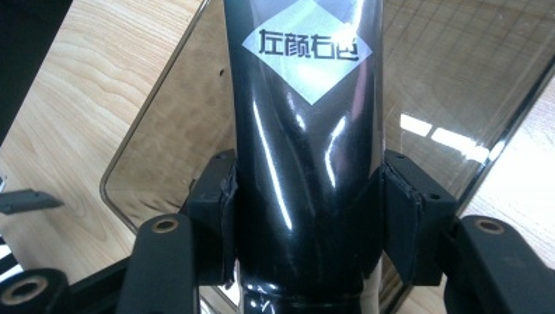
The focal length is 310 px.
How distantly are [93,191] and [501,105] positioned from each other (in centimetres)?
33.2

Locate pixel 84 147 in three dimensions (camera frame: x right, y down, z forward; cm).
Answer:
(-19.3, -0.9, 30.6)

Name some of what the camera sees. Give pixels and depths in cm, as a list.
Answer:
- glossy black tube [300,126]: 7.4 cm
- box lid [467,70]: 17.4 cm

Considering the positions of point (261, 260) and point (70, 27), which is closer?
point (261, 260)

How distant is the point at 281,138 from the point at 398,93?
0.461 feet

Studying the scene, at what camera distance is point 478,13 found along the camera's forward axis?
0.17 meters

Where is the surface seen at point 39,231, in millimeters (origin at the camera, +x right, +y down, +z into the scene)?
(-248, 78, 320)

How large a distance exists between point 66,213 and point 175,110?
0.672 feet

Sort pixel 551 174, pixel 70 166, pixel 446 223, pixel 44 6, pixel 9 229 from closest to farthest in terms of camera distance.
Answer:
pixel 446 223 < pixel 551 174 < pixel 70 166 < pixel 9 229 < pixel 44 6

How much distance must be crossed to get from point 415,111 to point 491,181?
0.06 m

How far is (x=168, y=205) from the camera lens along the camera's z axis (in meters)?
0.21

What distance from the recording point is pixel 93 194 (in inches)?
11.51

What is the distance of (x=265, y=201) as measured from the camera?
0.08m

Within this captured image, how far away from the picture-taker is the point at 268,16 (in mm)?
72

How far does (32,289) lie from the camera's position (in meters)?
0.05

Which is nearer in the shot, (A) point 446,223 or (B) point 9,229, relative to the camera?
(A) point 446,223

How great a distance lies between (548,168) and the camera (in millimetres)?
153

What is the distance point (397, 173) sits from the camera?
83 mm
